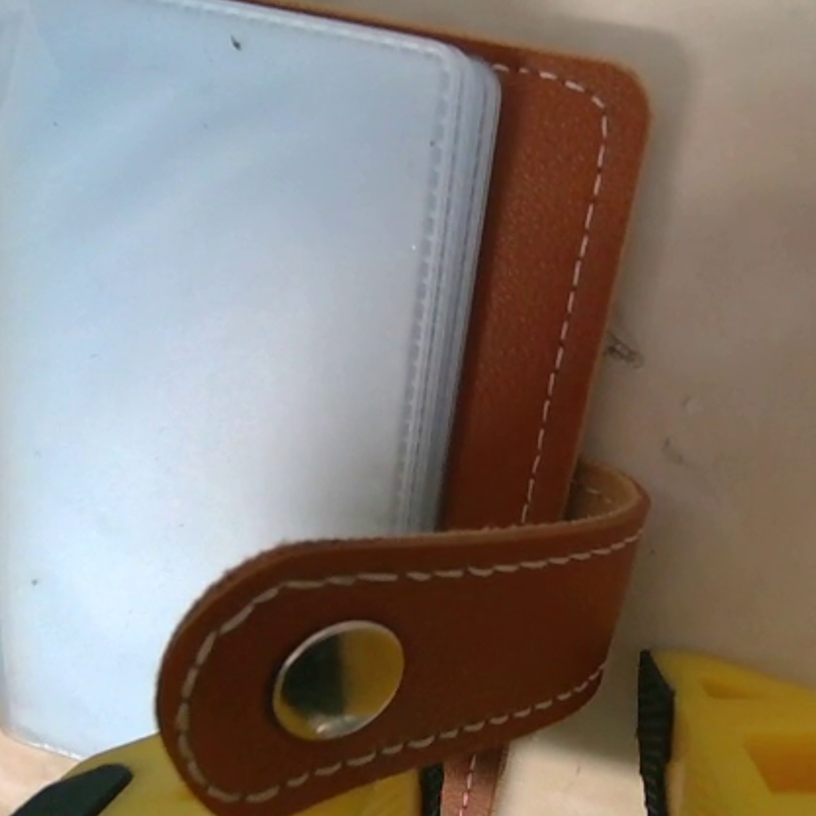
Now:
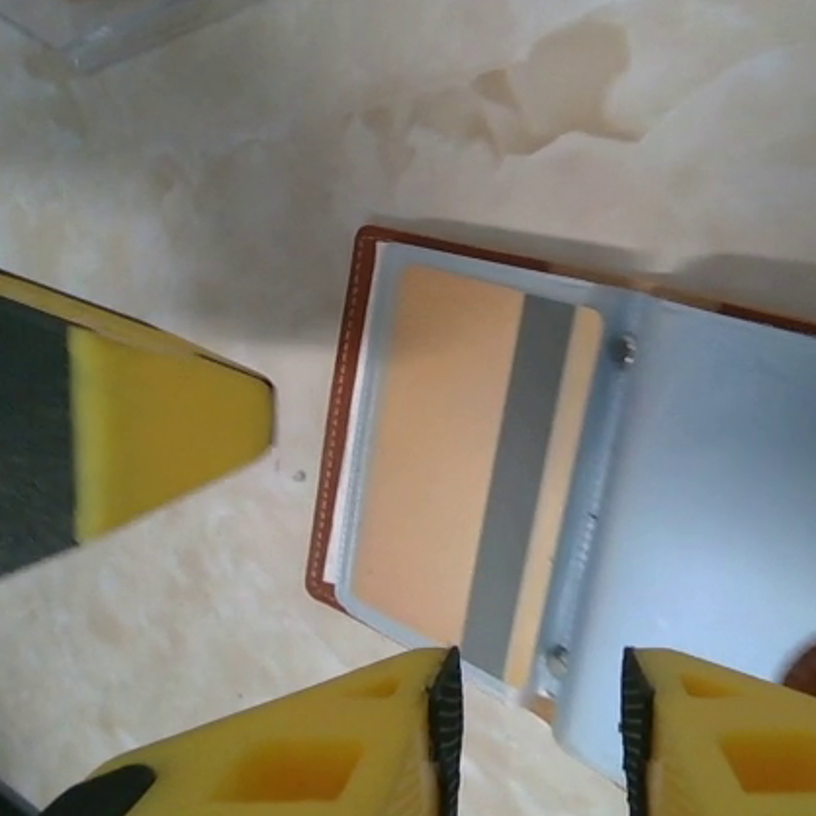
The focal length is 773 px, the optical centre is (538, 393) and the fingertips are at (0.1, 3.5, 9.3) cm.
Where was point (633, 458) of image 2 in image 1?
out of view
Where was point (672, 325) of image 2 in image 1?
[1, 2]
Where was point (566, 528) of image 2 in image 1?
out of view
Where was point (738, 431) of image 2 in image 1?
[134, 173]
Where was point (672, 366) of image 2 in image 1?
[12, 72]
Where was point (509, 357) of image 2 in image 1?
out of view
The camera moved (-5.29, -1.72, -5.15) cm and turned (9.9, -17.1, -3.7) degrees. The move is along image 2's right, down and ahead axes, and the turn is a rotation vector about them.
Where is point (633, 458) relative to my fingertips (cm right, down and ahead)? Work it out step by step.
In image 1: out of view, so can't triangulate
Depth ≈ 15.2 cm
Right of the camera = (x − centre x) × depth / focal length = (633 − 538) × 15.2 / 773 = 1.9 cm
Down from the camera = (y − centre y) × depth / focal length = (458 − 393) × 15.2 / 773 = 1.3 cm
From the fingertips = (right, down, depth) − fingertips = (1.9, 1.3, 15.2) − (0.1, 3.5, 9.3) = (1.8, -2.2, 5.9) cm
If I closed now, would that point be between the fingertips? no
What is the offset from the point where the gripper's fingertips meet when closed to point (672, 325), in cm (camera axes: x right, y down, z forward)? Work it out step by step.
In image 1: (1, 2)
Lens distortion: small
Without the rotation = (1, 2) rotated by (-9.9, 17.1, 3.7) degrees = (330, 176)
Disparity in x = 330 − 672 = -342 px
Pixels from centre = 330 − 538 = -208 px
Depth = (focal length × move right − pixels from centre × move ahead) / disparity = (773 × (-5.29) − (-208) × (-5.15)) / (-342) = (-4089.17 − 1071.2) / (-342) = -5160.37 / (-342) = 15.1 cm
Right of the camera = (x − centre x) × depth / focal length = (672 − 538) × 15.1 / 773 = 2.6 cm
Down from the camera = (y − centre y) × depth / focal length = (325 − 393) × 15.1 / 773 = -1.3 cm
From the fingertips = (right, down, depth) − fingertips = (2.6, -1.3, 15.1) − (0.1, 3.5, 9.3) = (2.5, -4.8, 5.8) cm
If I closed now, would that point be between the fingertips? no
